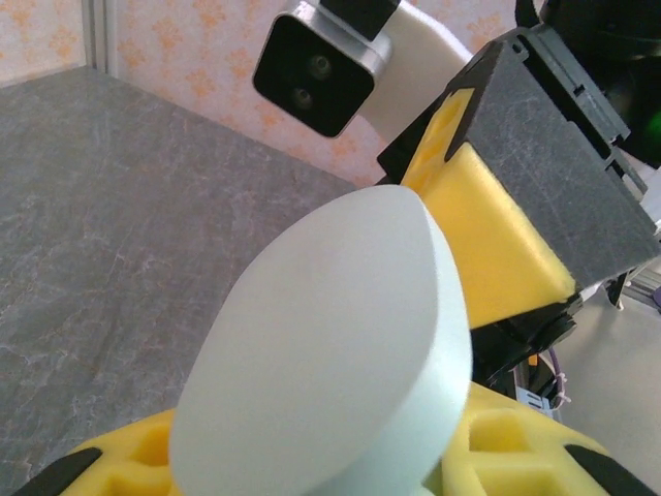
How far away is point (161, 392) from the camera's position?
346 millimetres

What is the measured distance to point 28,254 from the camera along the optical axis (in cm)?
40.4

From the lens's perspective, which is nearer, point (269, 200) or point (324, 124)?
point (324, 124)

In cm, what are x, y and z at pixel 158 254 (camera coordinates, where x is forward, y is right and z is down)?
(45.8, -18.9, 0.6)

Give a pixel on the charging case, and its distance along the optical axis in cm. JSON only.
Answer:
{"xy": [331, 351], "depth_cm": 5.9}

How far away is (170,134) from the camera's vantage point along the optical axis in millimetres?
646

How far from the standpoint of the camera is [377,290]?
6.3 cm

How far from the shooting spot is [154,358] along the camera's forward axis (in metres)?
0.367

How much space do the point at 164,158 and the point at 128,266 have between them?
0.224 meters

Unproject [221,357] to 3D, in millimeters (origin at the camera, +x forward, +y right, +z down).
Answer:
(73, -19, 20)

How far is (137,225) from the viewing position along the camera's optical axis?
1.576ft

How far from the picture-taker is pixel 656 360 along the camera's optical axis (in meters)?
0.610

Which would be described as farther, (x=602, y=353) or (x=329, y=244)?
(x=602, y=353)

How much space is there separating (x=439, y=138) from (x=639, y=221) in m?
0.045

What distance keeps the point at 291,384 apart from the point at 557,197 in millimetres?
60

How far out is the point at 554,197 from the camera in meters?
0.076

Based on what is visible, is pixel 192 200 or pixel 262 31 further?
pixel 262 31

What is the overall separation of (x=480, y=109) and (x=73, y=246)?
0.462 m
